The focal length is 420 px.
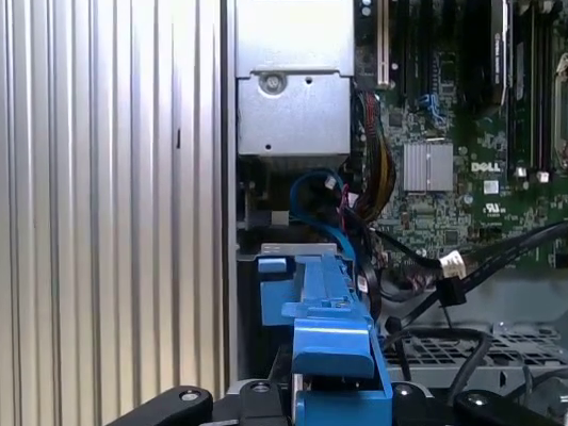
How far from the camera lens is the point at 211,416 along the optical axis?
0.10m

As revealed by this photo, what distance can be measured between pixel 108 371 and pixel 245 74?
32.2cm

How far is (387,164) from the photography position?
1.003 feet

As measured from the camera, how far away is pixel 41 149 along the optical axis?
408 millimetres

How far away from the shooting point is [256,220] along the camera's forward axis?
265mm

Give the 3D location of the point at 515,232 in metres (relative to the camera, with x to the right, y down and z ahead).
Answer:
(0.210, 0.018, 0.376)

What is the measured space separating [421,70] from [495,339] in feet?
0.82

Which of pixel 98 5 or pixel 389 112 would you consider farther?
pixel 98 5

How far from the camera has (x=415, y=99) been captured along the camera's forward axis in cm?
37.8

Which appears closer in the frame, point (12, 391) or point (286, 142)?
point (286, 142)

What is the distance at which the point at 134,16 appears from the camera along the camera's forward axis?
410 millimetres

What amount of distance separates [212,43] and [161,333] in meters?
0.28

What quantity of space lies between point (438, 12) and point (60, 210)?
15.53 inches

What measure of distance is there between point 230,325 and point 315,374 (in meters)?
0.14

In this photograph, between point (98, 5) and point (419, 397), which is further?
point (98, 5)

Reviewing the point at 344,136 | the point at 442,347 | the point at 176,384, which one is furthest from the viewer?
the point at 176,384

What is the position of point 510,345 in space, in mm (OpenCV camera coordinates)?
(193, 113, 347)

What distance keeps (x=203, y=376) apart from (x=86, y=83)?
30.3 centimetres

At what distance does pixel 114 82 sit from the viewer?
40.9cm

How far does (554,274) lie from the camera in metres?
0.39

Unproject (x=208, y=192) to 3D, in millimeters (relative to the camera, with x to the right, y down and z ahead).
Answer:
(-72, -20, 407)

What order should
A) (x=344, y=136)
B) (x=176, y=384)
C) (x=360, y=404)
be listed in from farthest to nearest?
(x=176, y=384) → (x=344, y=136) → (x=360, y=404)

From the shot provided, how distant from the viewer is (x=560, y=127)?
373 millimetres
